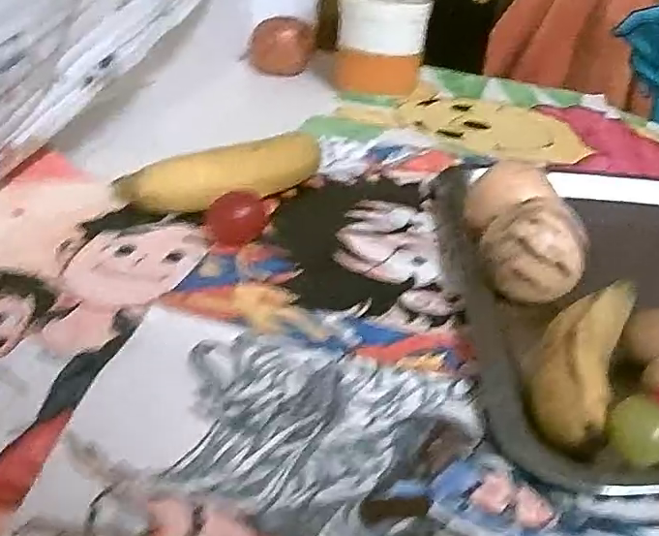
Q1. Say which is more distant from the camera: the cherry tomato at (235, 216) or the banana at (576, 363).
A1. cherry tomato

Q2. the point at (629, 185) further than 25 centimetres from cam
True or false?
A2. True.

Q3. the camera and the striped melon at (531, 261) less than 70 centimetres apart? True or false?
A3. True.

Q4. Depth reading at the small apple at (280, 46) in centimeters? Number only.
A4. 67.3

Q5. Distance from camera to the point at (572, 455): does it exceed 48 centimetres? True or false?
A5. False.

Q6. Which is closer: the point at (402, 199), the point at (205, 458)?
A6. point at (205, 458)

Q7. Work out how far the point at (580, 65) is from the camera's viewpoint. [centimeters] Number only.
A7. 89.0

